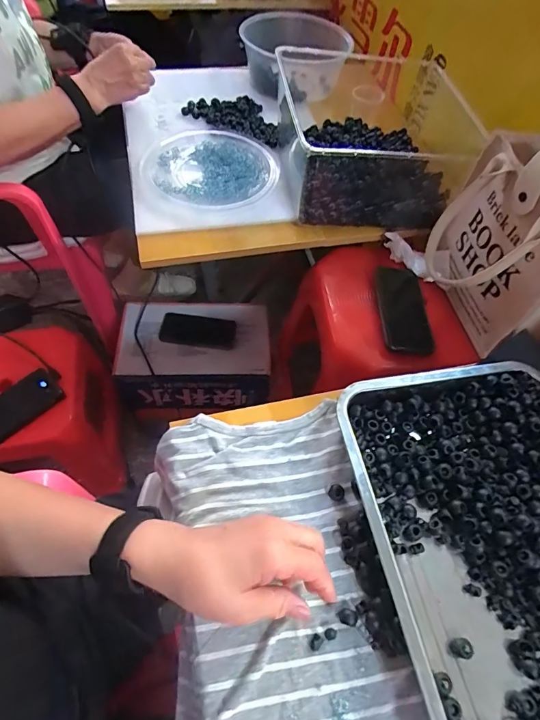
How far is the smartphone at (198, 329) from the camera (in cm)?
93.5
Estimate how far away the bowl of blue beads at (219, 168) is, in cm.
72.9
